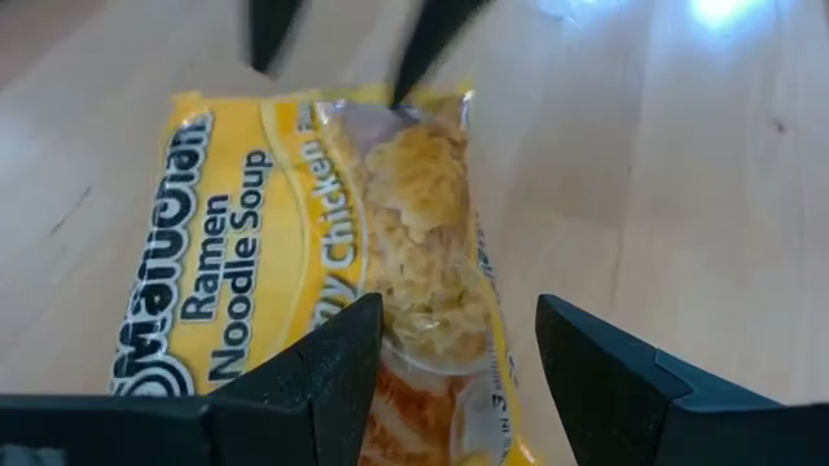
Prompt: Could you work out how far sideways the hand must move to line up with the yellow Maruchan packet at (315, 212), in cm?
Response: 4.3 centimeters left.

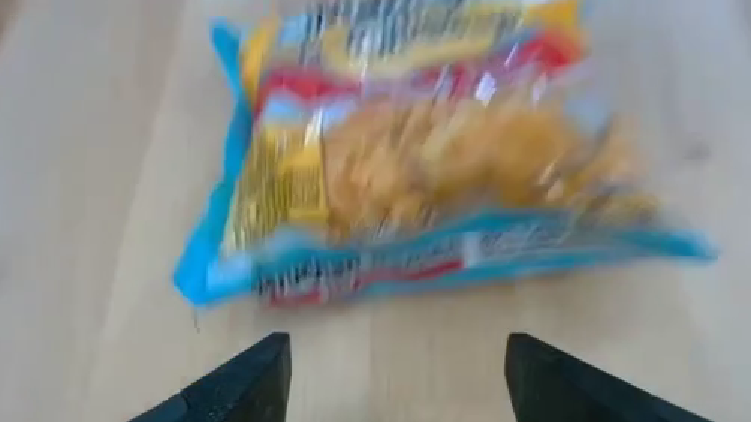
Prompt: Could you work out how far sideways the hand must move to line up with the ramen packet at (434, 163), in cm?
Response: 1.3 centimeters right.

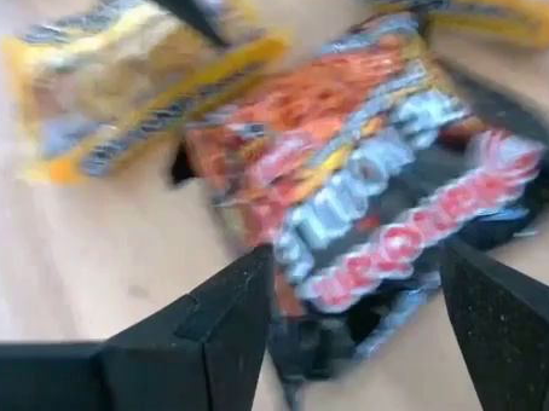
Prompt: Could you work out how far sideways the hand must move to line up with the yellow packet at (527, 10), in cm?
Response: 8.2 centimeters right.

